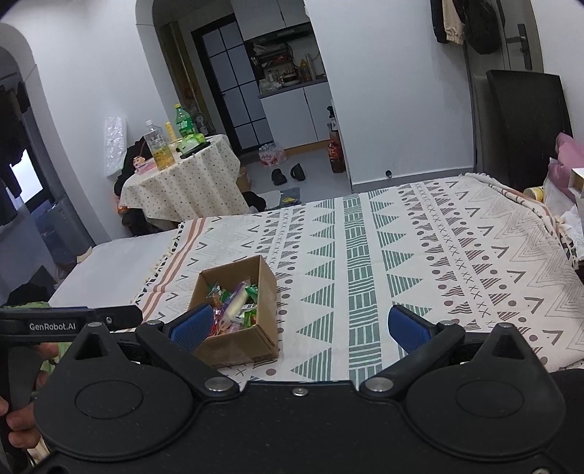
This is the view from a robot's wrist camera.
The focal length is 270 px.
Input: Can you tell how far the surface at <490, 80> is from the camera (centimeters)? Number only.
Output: 58
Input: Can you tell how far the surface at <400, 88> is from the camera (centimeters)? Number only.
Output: 140
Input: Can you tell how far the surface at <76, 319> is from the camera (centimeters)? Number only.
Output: 12
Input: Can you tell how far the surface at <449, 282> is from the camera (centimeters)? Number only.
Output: 47
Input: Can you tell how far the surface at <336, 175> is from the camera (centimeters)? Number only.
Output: 220
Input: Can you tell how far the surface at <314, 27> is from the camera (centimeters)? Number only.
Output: 124
